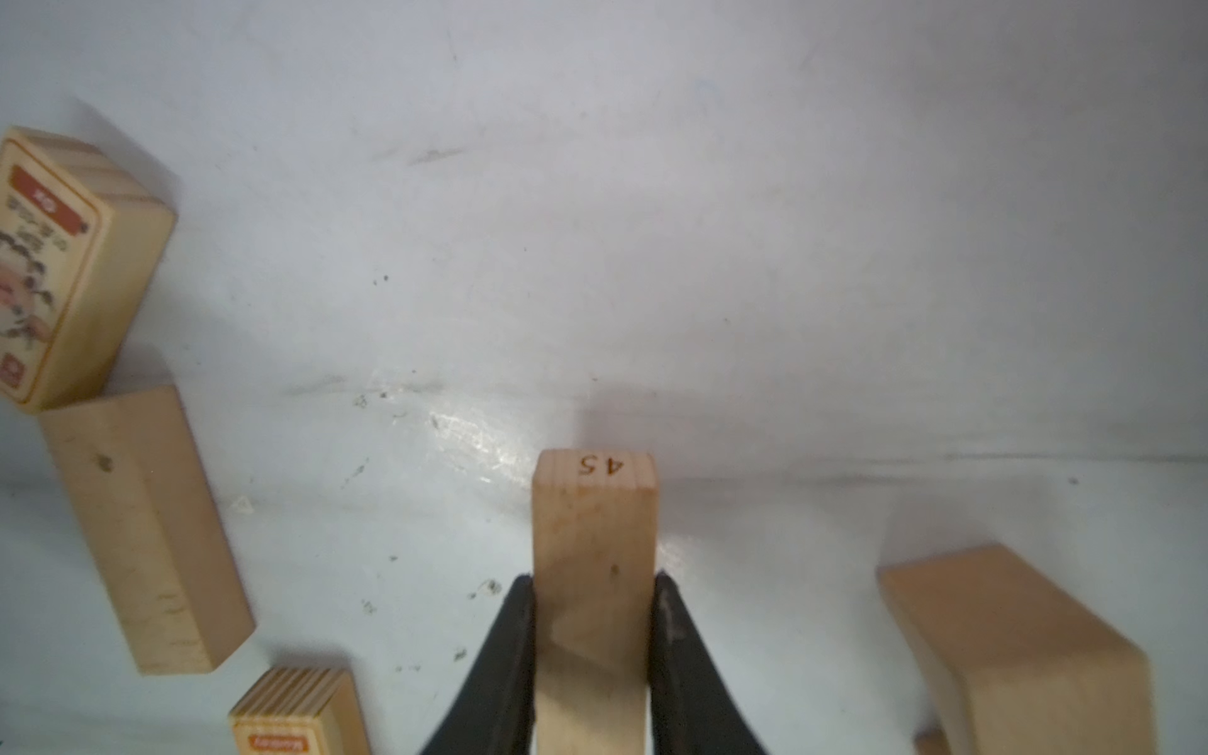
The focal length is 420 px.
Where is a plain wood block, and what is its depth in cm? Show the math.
Location: (119, 441)
Edge pixels: (105, 398), (197, 673)
Size in pixels = sqrt((197 - 105)^2 + (673 - 398)^2) = 290 px
True size: about 7.5 cm
Depth = focal length * true size / size in pixels = 420 * 7.5 / 290 = 10.9 cm
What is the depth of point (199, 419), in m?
0.118
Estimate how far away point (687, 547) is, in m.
0.110
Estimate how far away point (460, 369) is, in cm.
10.7
